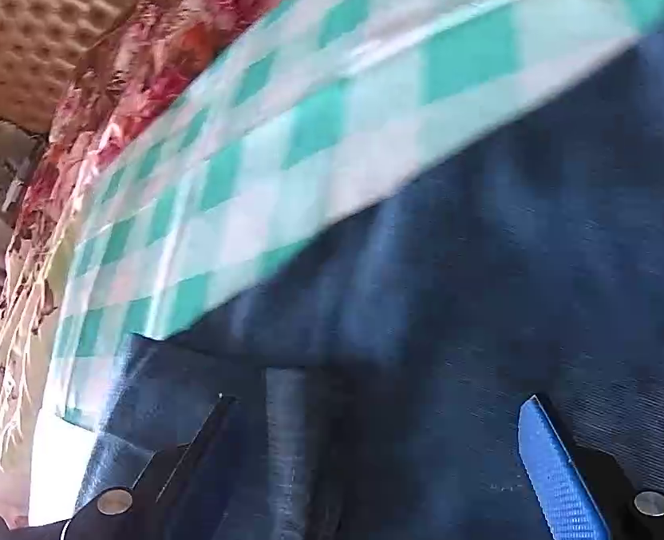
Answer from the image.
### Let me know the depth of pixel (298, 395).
The estimated depth of pixel (298, 395) from the camera is 18.9 centimetres.

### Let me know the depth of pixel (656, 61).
The estimated depth of pixel (656, 61) from the camera is 12.7 centimetres.

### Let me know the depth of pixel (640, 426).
The estimated depth of pixel (640, 426) from the camera is 10.6 centimetres.

